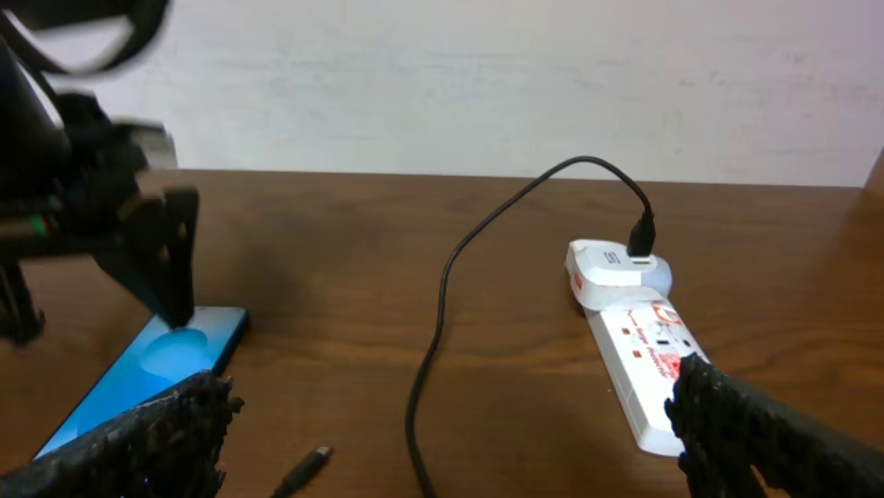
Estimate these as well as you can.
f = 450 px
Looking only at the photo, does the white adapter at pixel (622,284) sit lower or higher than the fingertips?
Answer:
Higher
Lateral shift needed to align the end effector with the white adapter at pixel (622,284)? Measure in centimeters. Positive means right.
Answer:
13.3
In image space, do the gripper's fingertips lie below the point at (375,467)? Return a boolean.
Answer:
False
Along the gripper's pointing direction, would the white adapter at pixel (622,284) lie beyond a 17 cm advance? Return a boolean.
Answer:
True
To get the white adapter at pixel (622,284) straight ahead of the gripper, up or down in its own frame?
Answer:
down
